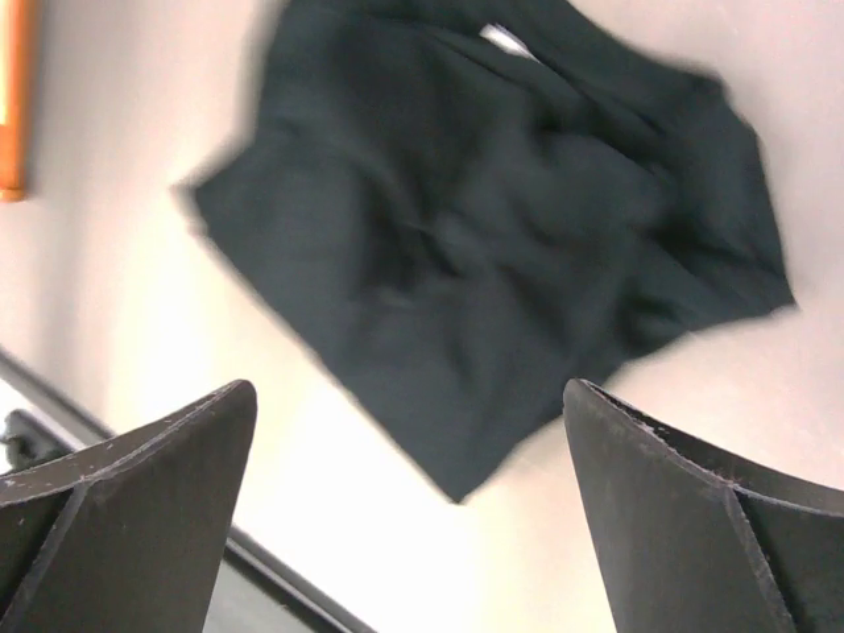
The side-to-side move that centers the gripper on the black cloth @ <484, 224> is 3.3 centimeters to the right.
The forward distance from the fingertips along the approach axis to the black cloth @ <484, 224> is 11.0 centimeters.
